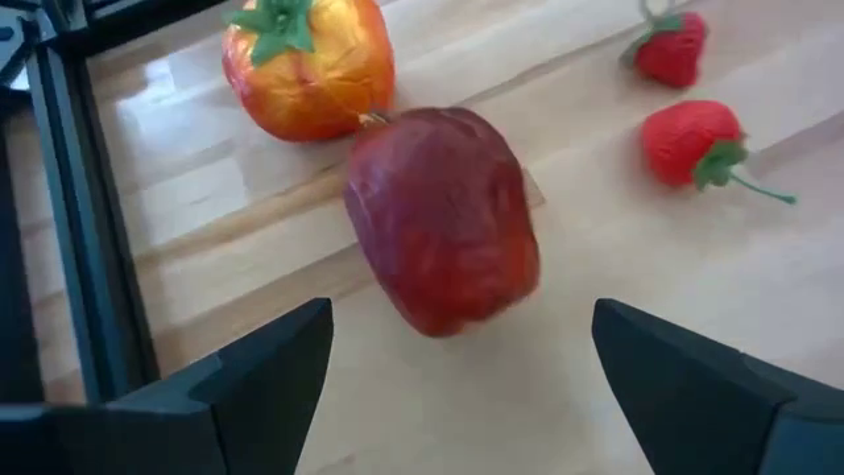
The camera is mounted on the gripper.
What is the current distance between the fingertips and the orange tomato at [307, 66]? About 0.134 m.
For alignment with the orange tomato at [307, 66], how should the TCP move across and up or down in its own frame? Left 0.061 m, up 0.064 m.
